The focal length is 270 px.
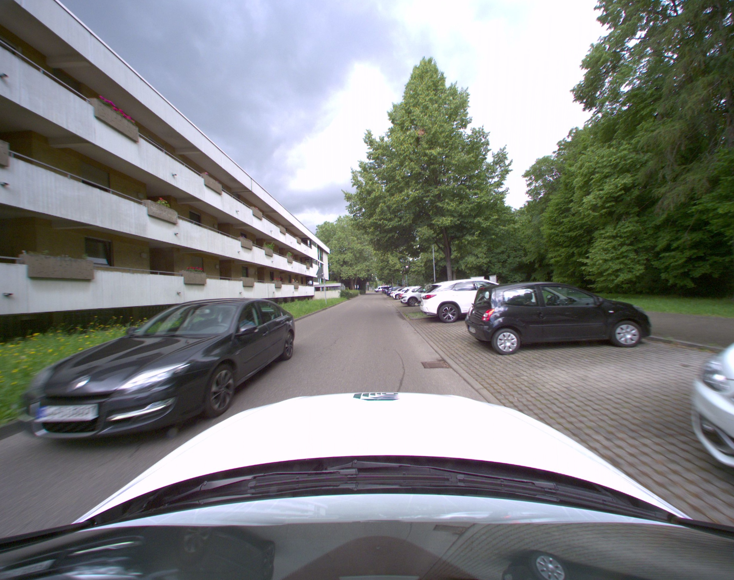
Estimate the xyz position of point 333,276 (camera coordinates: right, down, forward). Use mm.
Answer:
(-10838, -3266, 76892)

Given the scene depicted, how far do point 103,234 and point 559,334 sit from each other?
15645mm

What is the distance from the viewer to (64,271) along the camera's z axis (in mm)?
7997

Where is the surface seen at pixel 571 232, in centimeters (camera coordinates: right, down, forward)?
(1679, -464, 2316)

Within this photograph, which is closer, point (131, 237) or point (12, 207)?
point (12, 207)

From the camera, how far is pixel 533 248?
34693 mm

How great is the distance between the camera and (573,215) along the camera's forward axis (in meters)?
22.9

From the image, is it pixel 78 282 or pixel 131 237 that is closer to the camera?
pixel 78 282

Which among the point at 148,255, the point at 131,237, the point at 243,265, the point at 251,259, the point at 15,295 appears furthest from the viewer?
the point at 243,265

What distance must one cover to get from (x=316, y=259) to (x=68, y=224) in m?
34.1

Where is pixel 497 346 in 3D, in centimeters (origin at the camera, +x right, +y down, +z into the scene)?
(261, 119, 573)

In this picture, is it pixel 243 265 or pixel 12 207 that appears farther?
pixel 243 265

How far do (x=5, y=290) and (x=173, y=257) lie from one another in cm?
807

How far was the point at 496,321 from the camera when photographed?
18.9 ft

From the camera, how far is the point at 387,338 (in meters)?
8.61

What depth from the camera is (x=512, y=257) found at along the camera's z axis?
134ft

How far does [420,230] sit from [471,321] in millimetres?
6246

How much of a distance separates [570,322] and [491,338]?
1.56 metres

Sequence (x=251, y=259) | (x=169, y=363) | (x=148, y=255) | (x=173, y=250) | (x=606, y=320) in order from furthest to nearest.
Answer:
1. (x=251, y=259)
2. (x=173, y=250)
3. (x=148, y=255)
4. (x=606, y=320)
5. (x=169, y=363)

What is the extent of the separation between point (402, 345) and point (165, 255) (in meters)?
14.1

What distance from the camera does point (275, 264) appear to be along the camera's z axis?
2535cm

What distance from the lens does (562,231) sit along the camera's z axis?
24801 millimetres

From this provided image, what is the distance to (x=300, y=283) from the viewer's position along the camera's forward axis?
38.5 meters
